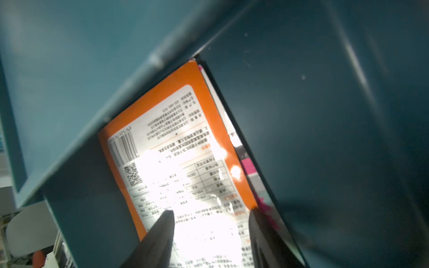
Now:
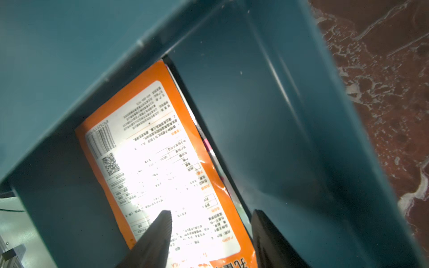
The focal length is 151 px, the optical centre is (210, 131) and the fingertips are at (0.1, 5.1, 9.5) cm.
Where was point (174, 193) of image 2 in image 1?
[202, 214]
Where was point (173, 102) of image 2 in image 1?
[205, 111]
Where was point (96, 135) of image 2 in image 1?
[119, 142]
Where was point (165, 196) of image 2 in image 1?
[191, 216]
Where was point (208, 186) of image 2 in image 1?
[243, 212]
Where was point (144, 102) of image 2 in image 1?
[171, 110]
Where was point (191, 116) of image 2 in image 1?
[226, 128]
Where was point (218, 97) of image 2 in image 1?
[263, 106]
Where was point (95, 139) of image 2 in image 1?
[118, 146]
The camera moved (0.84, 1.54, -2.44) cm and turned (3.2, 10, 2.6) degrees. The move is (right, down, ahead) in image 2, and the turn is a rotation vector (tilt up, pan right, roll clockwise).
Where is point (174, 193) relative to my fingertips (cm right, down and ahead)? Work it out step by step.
Same point in image 1: (202, 214)
Lens distortion: small
Corrected for the turn = (202, 214) rotated by (-3.2, -10, -2.6) degrees = (179, 228)
Parallax in y = 228 - 193 = 35 px
Pixels from centre = 228 - 131 = 97 px
Depth = (focal length * move down - pixels from centre * move ahead) / parallax = (151 * 1.54 - 97 * (-2.44)) / 35 = (232.54 - (-236.68)) / 35 = 469.22 / 35 = 13.4 cm
Right of the camera ≈ -3.2 cm
Down from the camera ≈ 5.1 cm
From the fingertips = (right, down, depth) - fingertips = (-3.2, 5.1, 13.4) - (0.1, 5.1, 9.5) = (-3.3, 0.0, 3.9) cm
Is that point where the fingertips would close? no
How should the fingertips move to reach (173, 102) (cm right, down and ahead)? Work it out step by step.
Same point in image 1: (205, 111)
Lens distortion: small
Corrected for the turn = (205, 111) rotated by (-3.2, -10, -2.6) degrees = (178, 120)
Parallax in y = 120 - 102 = 18 px
Pixels from centre = 120 - 131 = -11 px
Depth = (focal length * move down - pixels from centre * move ahead) / parallax = (151 * 1.54 - (-11) * (-2.44)) / 18 = (232.54 - 26.84) / 18 = 205.7 / 18 = 11.4 cm
Right of the camera = (x - centre x) * depth / focal length = (173 - 210) * 11.4 / 151 = -2.8 cm
Down from the camera = (y - centre y) * depth / focal length = (102 - 131) * 11.4 / 151 = -2.2 cm
From the fingertips = (right, down, depth) - fingertips = (-2.8, -2.2, 11.4) - (0.1, 5.1, 9.5) = (-2.9, -7.3, 1.9) cm
Is that point where the fingertips would close? no
